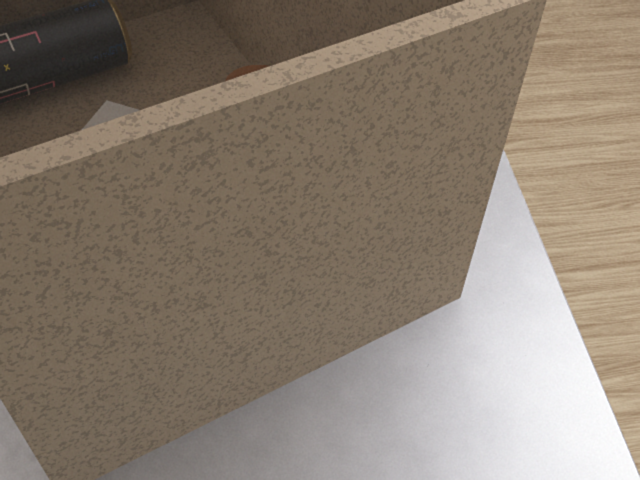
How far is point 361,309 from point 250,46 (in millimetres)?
274

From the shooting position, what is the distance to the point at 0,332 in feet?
0.98

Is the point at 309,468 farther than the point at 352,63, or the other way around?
the point at 309,468

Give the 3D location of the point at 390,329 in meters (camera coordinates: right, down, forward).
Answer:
(0.043, 0.054, 0.476)

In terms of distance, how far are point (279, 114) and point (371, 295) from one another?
0.17 meters

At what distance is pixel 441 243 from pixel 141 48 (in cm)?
33.8

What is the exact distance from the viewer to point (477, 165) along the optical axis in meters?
0.39

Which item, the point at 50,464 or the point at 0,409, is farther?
the point at 0,409

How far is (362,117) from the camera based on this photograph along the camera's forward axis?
320mm

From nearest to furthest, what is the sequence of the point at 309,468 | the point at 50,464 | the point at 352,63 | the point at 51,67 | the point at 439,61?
the point at 352,63 → the point at 439,61 → the point at 50,464 → the point at 309,468 → the point at 51,67

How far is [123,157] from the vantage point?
26.8 centimetres

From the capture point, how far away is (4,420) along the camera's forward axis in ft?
1.43

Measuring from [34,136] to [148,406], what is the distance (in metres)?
0.27

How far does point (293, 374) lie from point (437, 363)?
8.7 centimetres

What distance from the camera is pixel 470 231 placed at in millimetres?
440

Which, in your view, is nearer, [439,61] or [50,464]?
[439,61]

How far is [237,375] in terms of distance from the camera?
417 mm

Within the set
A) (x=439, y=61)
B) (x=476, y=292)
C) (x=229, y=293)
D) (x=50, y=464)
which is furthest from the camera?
(x=476, y=292)

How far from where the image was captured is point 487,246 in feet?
1.72

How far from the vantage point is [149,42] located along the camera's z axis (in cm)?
64.7

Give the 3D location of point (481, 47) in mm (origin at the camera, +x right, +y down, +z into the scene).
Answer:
(68, -80, 328)

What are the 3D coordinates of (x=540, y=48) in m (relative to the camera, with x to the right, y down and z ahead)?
(0.470, -0.408, 1.674)

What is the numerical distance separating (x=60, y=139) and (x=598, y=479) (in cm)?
32.9
